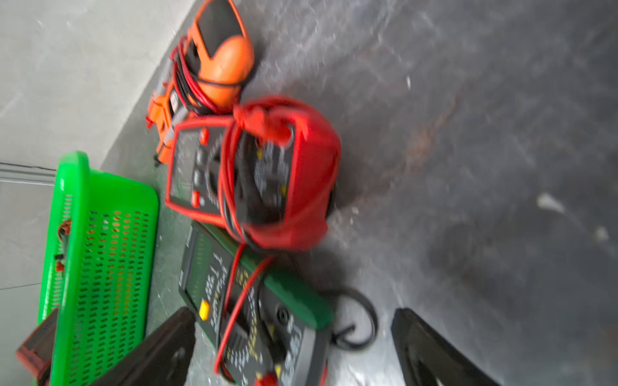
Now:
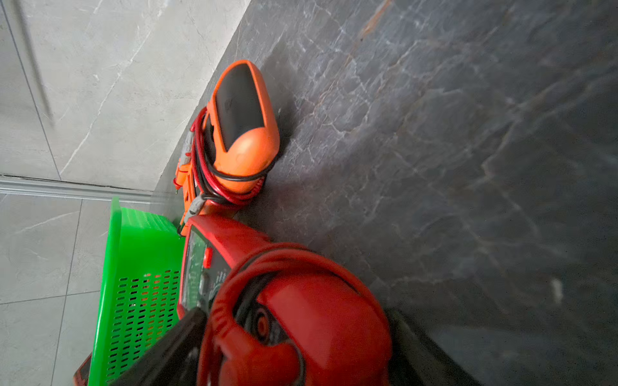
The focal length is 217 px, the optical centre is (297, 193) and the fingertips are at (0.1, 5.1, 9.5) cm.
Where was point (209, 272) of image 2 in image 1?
[205, 148]
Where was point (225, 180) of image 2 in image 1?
[210, 88]
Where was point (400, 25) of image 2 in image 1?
out of view
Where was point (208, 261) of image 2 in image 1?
[205, 138]
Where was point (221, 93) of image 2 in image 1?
[203, 17]
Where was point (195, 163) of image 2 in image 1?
[178, 82]
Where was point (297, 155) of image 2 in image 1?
[266, 72]
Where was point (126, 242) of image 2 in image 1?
[94, 180]
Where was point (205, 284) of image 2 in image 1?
[203, 158]
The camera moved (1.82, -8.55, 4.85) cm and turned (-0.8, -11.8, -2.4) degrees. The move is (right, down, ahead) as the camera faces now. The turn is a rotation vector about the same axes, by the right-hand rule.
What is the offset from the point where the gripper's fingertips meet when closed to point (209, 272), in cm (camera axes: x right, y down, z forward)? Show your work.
Same point in image 1: (205, 148)
Lens distortion: small
With the camera's turn undone = (205, 148) rotated by (0.8, 11.8, 2.4) degrees = (256, 145)
Parallax in y = 145 - 272 = -127 px
Pixels from centre = 145 - 193 = -48 px
Depth = (focal length · move down - pixels from centre · move ahead) / parallax = (217 · (-8.55) - (-48) · 4.85) / (-127) = (-1855.35 - (-232.8)) / (-127) = -1622.55 / (-127) = 12.8 cm
Right of the camera ≈ -5.2 cm
Down from the camera ≈ 4.4 cm
From the fingertips = (right, down, depth) - fingertips = (-5.2, 4.4, 12.8) - (0.1, 5.1, 9.5) = (-5.3, -0.7, 3.3) cm
If I closed now, would that point be between the fingertips? no
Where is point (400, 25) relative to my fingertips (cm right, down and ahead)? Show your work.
Same point in image 1: out of view, so can't triangulate
Depth by eye ≈ 10.6 cm
Right of the camera ≈ 5.1 cm
Down from the camera ≈ -7.7 cm
From the fingertips = (right, down, depth) - fingertips = (5.1, -7.7, 10.6) - (0.1, 5.1, 9.5) = (5.0, -12.8, 1.1) cm
If I closed now, would that point be between the fingertips? no
